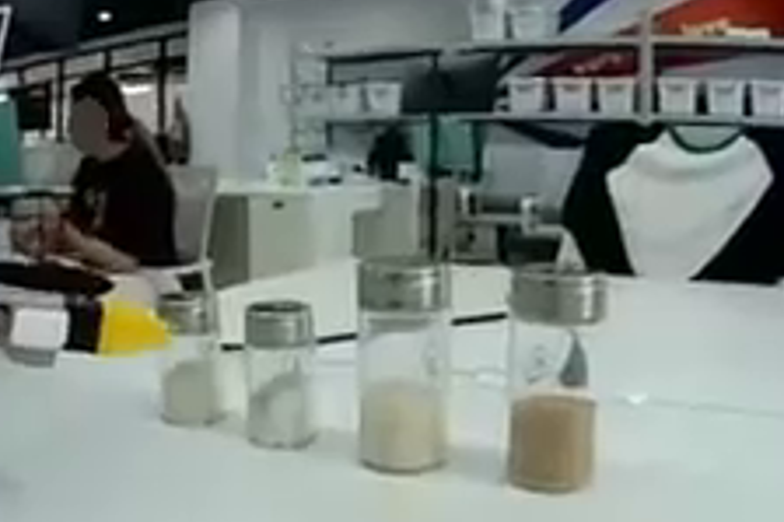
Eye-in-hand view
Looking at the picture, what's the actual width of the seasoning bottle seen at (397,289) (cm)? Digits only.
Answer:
5.3
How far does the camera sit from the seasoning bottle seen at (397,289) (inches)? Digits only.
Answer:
16.3
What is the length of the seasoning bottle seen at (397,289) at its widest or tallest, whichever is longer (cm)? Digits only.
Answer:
12.5
